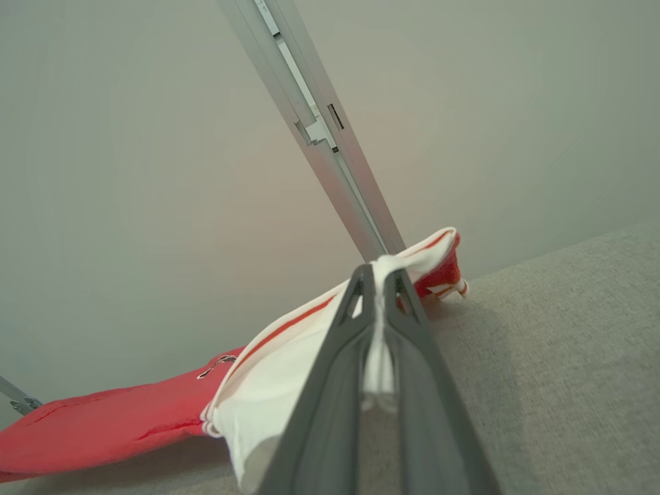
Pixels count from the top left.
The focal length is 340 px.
[request] Estimate depth: point (260, 227). (in inches)
[reply] about 22.5 inches
[request] Estimate depth: point (129, 266). (in inches)
[reply] about 25.7 inches
[request] Estimate depth: point (642, 298). (in inches)
[reply] about 7.2 inches
[request] Estimate depth: point (448, 181). (in inches)
[reply] about 19.5 inches
[request] Estimate depth: point (296, 152). (in inches)
[reply] about 19.8 inches
[request] Estimate depth: point (542, 93). (in inches)
[reply] about 16.2 inches
[request] What's the distance from my viewpoint to point (621, 155)? (in inches)
[reply] about 17.0 inches
[request] Judging from the image, how far is point (448, 181) from point (542, 93)? (in inches)
[reply] about 6.5 inches
